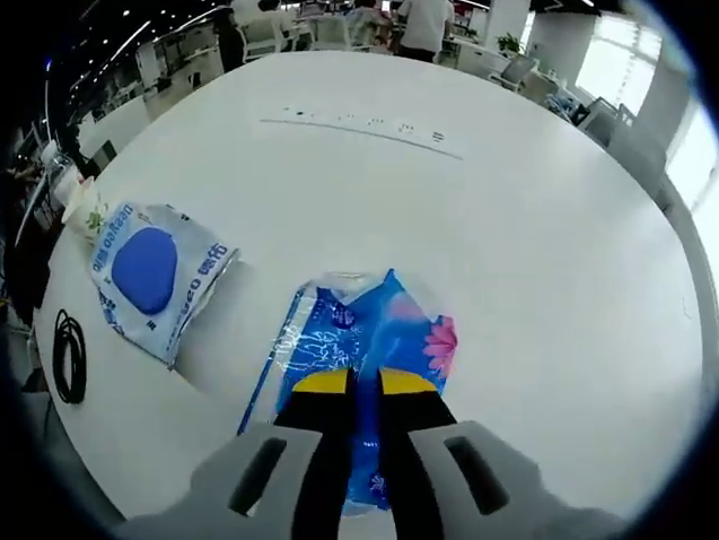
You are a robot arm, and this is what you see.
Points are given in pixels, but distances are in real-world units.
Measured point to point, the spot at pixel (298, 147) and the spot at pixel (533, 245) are 27.5 cm apart.
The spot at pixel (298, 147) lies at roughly 24.5 cm from the camera.
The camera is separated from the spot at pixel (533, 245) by 18.9 cm.
